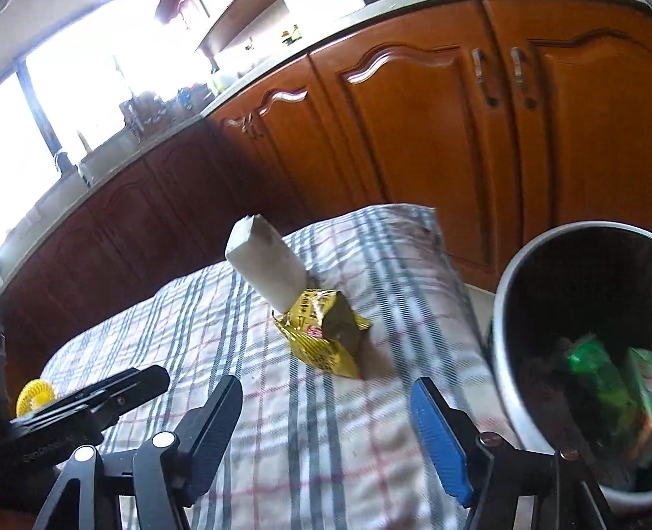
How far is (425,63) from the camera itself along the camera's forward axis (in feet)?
1.486

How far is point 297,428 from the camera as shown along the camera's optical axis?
16.7 centimetres

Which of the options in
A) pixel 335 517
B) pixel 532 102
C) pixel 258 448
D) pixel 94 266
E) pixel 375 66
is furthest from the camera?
pixel 94 266

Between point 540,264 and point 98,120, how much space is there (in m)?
2.201

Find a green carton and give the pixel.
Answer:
(651, 396)

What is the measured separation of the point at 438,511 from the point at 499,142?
568 mm

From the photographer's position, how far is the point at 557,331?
0.199 meters

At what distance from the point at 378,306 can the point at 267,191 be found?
1.197 meters

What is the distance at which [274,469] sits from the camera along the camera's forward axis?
0.485 feet

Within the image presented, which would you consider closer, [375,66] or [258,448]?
[258,448]

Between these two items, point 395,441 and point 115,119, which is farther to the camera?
point 115,119

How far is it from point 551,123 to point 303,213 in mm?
976

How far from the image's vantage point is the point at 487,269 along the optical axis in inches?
26.74

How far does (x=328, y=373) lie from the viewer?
193mm

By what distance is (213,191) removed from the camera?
142.1cm

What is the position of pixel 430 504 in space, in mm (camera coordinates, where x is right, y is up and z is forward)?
(51, -112, 102)

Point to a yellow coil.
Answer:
(35,396)

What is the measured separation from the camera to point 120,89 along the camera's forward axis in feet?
4.689

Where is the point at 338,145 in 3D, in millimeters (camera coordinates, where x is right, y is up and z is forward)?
(35, 340, 798)
